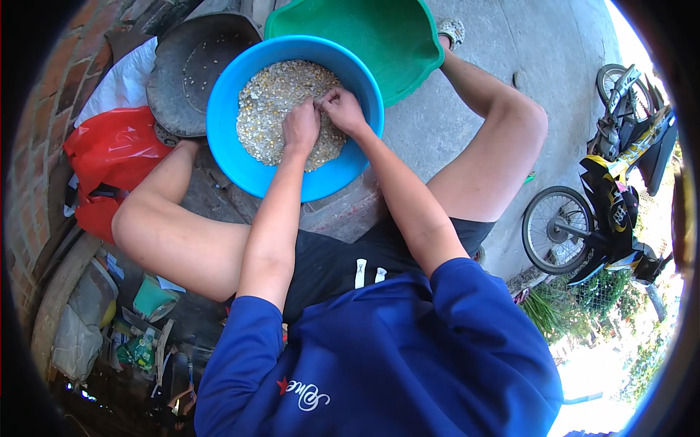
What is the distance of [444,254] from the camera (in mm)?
271

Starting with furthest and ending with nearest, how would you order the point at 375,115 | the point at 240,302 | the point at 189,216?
the point at 375,115 > the point at 189,216 > the point at 240,302

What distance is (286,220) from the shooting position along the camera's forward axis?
35.0 centimetres

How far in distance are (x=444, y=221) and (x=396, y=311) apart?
148 millimetres

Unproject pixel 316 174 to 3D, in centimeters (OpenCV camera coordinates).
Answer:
(-8.1, -13.0, 58.0)

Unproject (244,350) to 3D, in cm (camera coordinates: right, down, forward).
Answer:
(-11.7, 14.4, 20.5)

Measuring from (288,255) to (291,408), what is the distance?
22.1 centimetres

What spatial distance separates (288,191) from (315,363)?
274 millimetres

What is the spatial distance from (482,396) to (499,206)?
31.2 cm

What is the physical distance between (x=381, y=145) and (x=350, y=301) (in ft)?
0.914

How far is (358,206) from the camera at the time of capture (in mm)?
456

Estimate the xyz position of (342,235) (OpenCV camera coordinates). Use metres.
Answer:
(-0.010, 0.027, 0.498)

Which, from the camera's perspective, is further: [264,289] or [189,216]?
[189,216]

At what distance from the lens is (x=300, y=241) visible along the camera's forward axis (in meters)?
0.418

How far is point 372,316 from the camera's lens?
0.271m

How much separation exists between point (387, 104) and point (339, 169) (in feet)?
0.774

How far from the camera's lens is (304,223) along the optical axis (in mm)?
508

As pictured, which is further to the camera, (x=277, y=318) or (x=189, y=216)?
(x=189, y=216)

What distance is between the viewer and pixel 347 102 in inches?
17.17

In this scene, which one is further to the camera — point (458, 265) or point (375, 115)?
point (375, 115)

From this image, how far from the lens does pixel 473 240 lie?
0.364 metres

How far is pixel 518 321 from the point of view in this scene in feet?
0.539

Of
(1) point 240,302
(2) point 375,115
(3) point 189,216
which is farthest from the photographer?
(2) point 375,115
